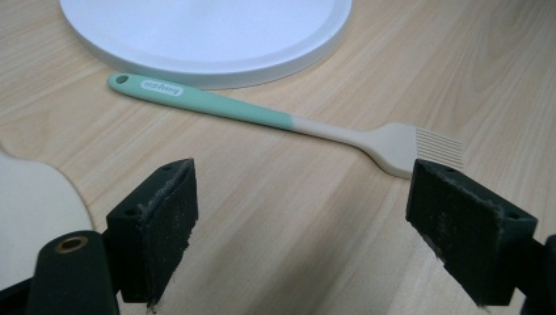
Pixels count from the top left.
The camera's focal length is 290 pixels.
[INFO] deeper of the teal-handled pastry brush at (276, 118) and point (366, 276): The teal-handled pastry brush at (276, 118).
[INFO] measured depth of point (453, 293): 124 millimeters.
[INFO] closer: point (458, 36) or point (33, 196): Point (33, 196).
